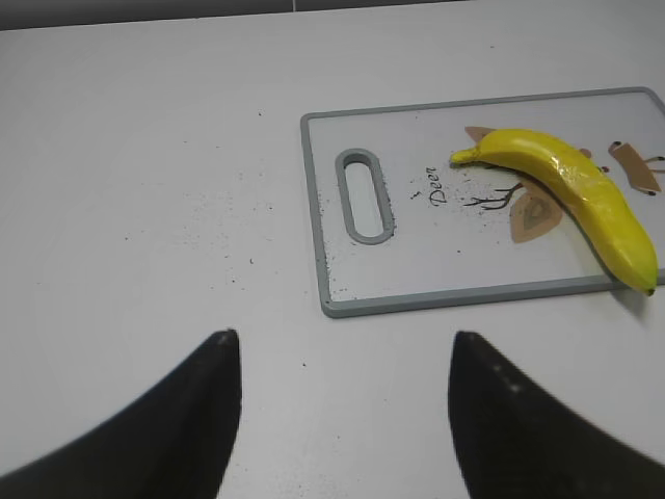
Question: What lateral correction lines the TCP up with the banana?
A: left by 193 mm
B: right by 193 mm
Answer: B

Question: Tell me whether the jaws would still fall short of the banana once pushed 150 mm along their axis.
A: No
B: Yes
Answer: B

